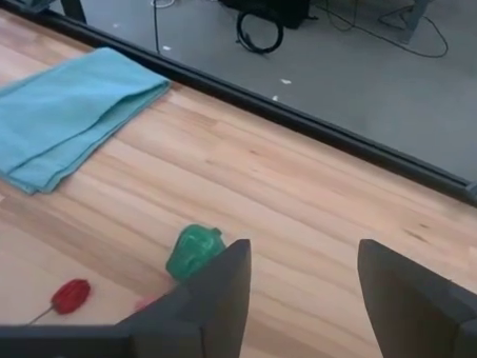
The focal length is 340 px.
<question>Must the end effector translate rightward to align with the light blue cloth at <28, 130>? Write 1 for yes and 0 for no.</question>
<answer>0</answer>
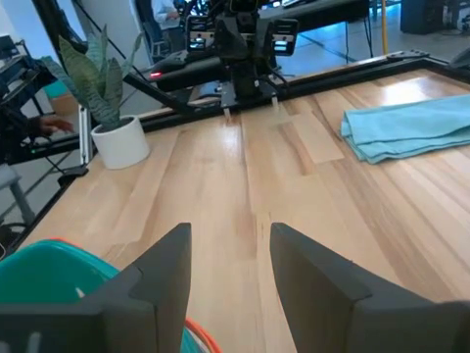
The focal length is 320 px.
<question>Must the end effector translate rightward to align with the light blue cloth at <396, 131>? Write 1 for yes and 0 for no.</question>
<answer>1</answer>
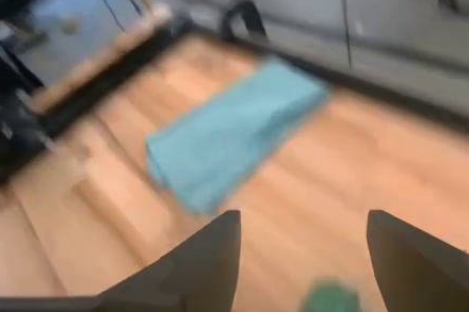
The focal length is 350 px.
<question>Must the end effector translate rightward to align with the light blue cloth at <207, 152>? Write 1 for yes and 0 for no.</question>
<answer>0</answer>
